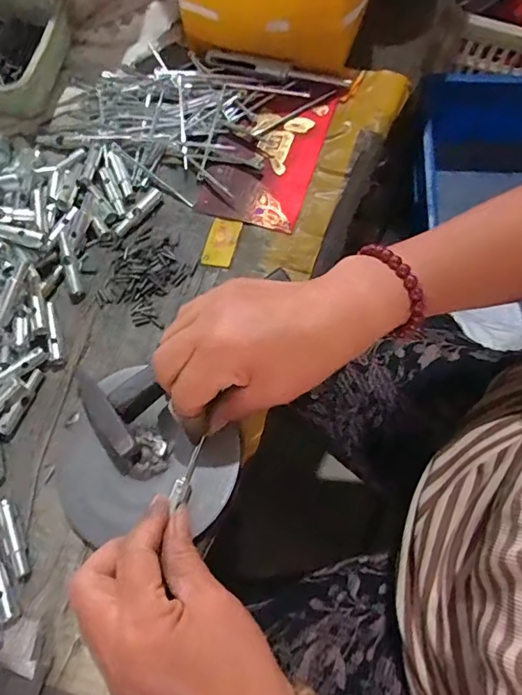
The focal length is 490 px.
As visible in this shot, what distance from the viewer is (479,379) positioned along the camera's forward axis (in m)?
0.502

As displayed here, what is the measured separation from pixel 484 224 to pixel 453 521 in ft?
0.760

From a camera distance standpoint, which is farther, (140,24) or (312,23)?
(140,24)

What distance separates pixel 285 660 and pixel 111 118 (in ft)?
1.678

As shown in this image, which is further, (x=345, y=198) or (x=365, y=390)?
(x=365, y=390)

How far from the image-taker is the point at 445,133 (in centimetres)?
92.9

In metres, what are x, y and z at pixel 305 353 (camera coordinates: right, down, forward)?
(0.026, 0.003, 0.283)

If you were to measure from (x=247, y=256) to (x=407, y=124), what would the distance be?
679mm

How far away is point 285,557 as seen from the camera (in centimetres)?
90.7

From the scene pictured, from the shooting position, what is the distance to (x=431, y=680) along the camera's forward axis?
1.255 ft

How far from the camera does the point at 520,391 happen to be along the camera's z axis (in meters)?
0.460

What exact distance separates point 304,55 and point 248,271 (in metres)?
0.216

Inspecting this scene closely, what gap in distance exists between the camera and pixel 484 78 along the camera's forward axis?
2.712ft

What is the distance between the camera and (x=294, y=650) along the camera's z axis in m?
0.449

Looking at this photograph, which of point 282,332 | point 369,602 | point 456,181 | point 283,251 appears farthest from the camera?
point 456,181

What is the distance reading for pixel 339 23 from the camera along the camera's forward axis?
16.14 inches

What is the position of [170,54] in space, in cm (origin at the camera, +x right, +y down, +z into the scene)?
(-8.8, -28.5, 48.0)

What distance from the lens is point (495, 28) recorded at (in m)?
0.869

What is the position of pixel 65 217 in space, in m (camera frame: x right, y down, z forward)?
(-0.160, -0.107, 0.405)

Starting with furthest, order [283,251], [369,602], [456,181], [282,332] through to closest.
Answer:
1. [456,181]
2. [369,602]
3. [283,251]
4. [282,332]

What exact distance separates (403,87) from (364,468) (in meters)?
0.385

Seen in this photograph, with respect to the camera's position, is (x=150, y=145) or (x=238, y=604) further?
(x=150, y=145)

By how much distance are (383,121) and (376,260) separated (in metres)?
0.212
